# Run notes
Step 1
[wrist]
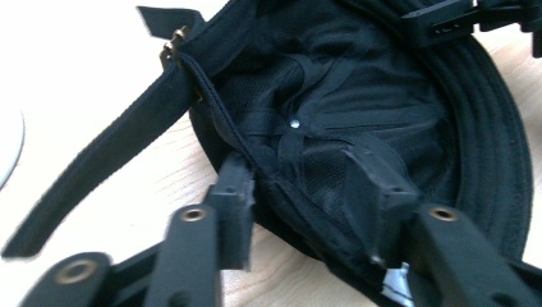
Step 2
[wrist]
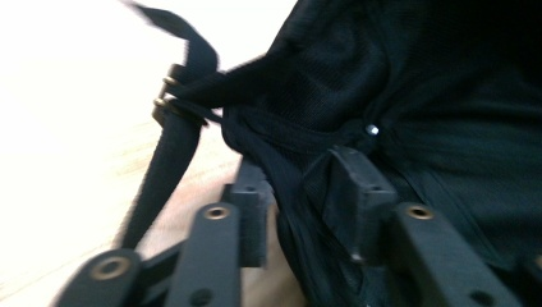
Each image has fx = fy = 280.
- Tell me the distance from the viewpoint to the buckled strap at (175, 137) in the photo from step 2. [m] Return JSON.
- {"estimate_m": 0.094}
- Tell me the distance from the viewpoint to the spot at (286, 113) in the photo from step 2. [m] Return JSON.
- {"estimate_m": 0.118}
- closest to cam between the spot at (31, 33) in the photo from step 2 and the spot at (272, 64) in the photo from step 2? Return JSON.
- {"estimate": "spot at (272, 64) in the photo from step 2"}
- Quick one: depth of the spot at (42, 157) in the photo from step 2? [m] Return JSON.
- {"estimate_m": 0.145}
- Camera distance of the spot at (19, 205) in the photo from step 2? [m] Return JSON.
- {"estimate_m": 0.129}
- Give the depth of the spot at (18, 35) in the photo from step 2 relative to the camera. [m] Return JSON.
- {"estimate_m": 0.198}
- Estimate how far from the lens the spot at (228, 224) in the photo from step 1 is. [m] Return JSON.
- {"estimate_m": 0.072}
